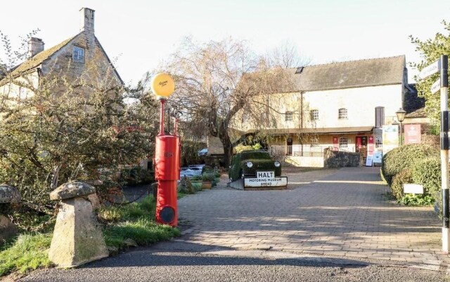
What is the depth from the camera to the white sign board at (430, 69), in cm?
550.0
